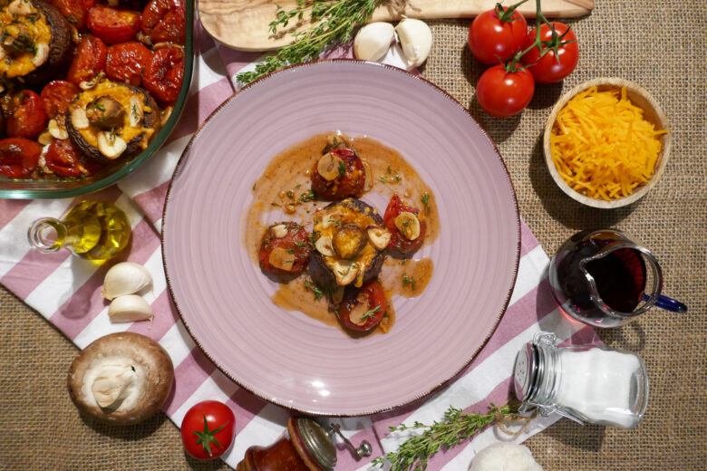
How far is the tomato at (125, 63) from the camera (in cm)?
37.0
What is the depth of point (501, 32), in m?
0.35
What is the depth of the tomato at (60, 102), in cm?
37.1
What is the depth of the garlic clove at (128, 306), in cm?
38.0
